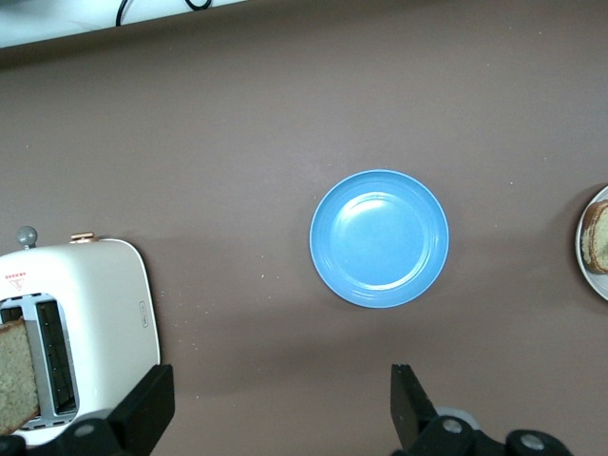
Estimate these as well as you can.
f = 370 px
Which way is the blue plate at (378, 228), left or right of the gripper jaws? right
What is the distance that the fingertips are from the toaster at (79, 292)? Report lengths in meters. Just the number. 0.354
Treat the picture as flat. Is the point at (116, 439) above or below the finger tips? below
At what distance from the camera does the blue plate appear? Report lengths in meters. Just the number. 0.544
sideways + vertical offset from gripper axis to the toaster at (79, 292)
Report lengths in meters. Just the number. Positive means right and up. -0.250, -0.028
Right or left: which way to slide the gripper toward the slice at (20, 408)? left
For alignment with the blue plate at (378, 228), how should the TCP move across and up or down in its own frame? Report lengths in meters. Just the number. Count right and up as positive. 0.114, 0.034
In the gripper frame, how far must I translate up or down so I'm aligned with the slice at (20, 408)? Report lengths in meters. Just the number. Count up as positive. -0.147
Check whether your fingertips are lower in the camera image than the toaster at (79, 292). yes
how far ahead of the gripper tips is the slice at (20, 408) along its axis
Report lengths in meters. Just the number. 0.218
